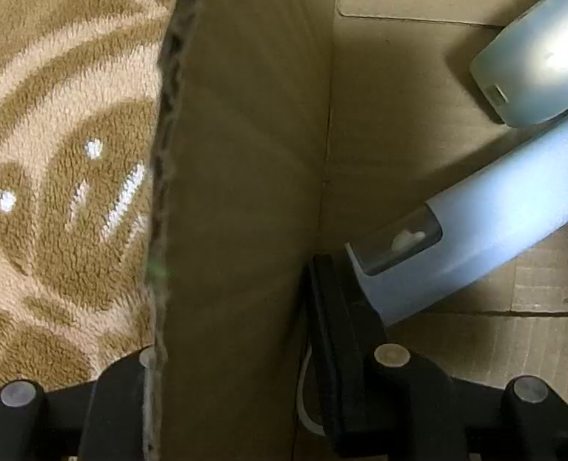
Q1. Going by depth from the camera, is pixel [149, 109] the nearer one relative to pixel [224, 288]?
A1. No.

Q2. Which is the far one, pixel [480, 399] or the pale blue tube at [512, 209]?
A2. The pale blue tube at [512, 209].

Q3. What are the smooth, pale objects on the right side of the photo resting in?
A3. They are inside an open cardboard box.

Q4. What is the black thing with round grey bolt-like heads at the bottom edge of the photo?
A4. The gripper

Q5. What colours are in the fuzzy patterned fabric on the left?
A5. Brown and beige with white marks

